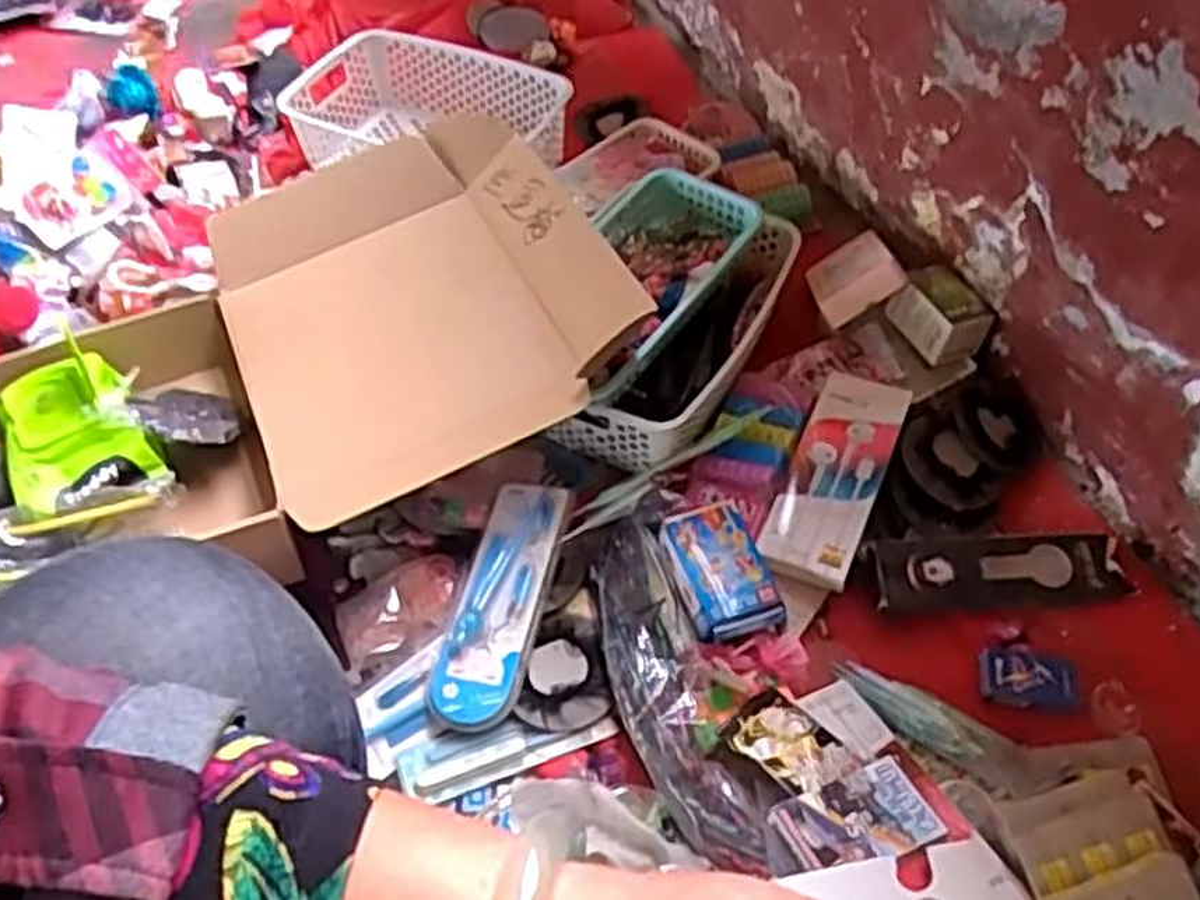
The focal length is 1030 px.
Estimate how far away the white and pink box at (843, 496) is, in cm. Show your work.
Opposite edges: (867, 379), (794, 579)
True size ≈ 17.9 cm
Size in pixels = √((867 - 794)² + (579 - 379)²) = 213 px
Distance from the camera = focal length × true size / size in pixels = 1030 × 17.9 / 213 = 86.6 cm
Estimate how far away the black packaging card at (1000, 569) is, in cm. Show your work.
Opposite edges: (874, 580), (1121, 566)
True size ≈ 19.8 cm
Size in pixels = √((1121 - 874)² + (580 - 566)²) = 247 px
Distance from the camera = focal length × true size / size in pixels = 1030 × 19.8 / 247 = 82.6 cm
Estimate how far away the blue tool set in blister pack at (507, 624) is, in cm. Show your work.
Opposite edges: (540, 485), (458, 731)
True size ≈ 20.3 cm
Size in pixels = √((540 - 458)² + (731 - 485)²) = 259 px
Distance from the camera = focal length × true size / size in pixels = 1030 × 20.3 / 259 = 80.7 cm
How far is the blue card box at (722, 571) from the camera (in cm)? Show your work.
Opposite edges: (696, 507), (746, 635)
True size ≈ 10.6 cm
Size in pixels = √((746 - 696)² + (635 - 507)²) = 137 px
Distance from the camera = focal length × true size / size in pixels = 1030 × 10.6 / 137 = 79.7 cm
